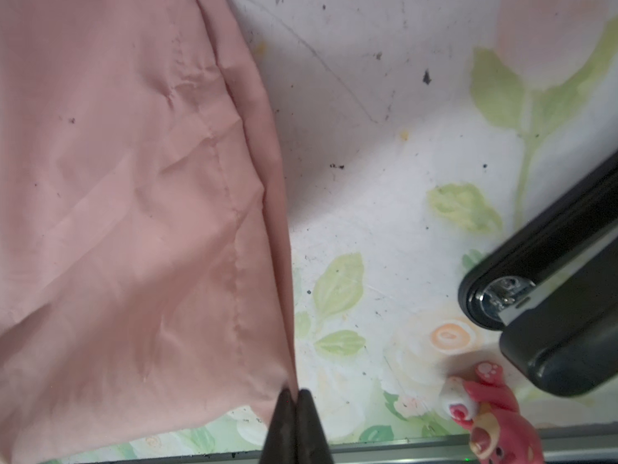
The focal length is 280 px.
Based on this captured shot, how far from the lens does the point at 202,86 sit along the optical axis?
15.7 centimetres

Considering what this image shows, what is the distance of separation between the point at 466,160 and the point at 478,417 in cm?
14.9

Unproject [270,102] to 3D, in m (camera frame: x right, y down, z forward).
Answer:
(-0.023, -0.069, 0.163)

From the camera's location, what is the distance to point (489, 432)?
17.2 centimetres

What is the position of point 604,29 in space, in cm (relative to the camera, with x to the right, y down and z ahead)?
(12.3, -7.9, 12.9)

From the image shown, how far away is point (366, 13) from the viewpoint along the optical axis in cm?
14.3

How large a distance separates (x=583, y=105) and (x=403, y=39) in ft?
0.283

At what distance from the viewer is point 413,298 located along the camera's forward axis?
0.607 feet

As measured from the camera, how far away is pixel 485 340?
18.4 centimetres

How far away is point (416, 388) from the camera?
0.682ft

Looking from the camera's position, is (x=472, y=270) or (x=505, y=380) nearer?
(x=472, y=270)

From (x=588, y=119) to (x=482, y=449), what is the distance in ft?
0.589

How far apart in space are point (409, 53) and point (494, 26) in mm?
35

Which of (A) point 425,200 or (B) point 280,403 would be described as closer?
(B) point 280,403

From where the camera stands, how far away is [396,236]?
174 mm

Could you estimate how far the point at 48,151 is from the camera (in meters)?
0.172

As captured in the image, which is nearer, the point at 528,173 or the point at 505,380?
the point at 528,173
